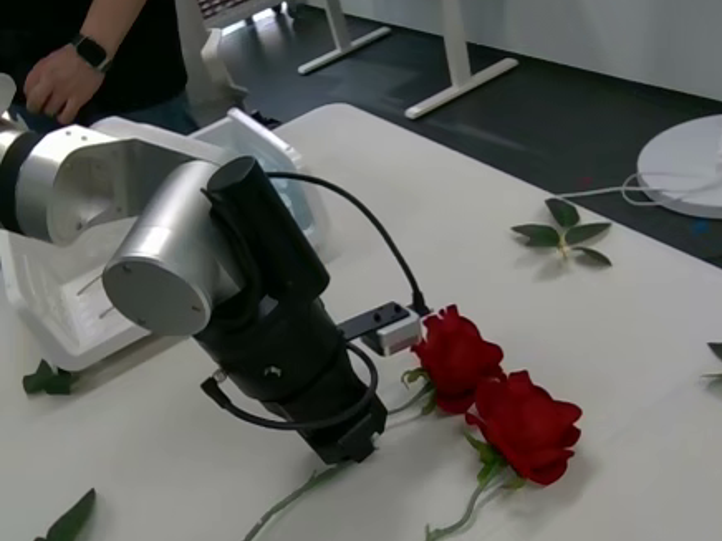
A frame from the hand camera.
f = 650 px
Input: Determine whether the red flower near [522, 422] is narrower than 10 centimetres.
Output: yes
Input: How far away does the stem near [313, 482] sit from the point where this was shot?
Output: 56.9 centimetres
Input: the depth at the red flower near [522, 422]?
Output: 49.2 centimetres
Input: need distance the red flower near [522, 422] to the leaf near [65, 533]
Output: 42.5 centimetres
